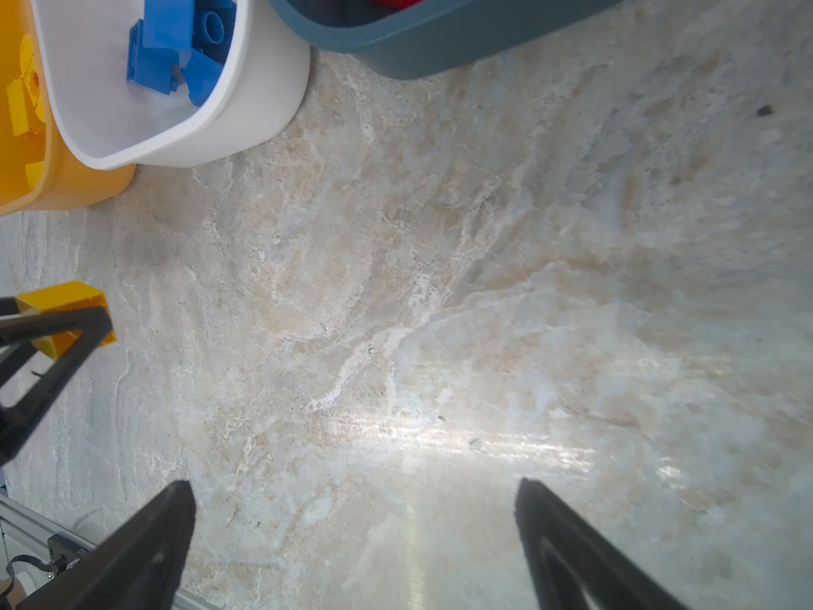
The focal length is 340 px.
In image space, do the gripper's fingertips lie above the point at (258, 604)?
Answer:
Yes.
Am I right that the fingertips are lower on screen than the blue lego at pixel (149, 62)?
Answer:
Yes.
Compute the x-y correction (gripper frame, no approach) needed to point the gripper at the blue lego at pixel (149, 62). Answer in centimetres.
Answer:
Shift 12.0 cm to the left and 11.7 cm up.
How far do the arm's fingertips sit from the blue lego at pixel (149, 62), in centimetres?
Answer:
25.0 cm from the fingertips.
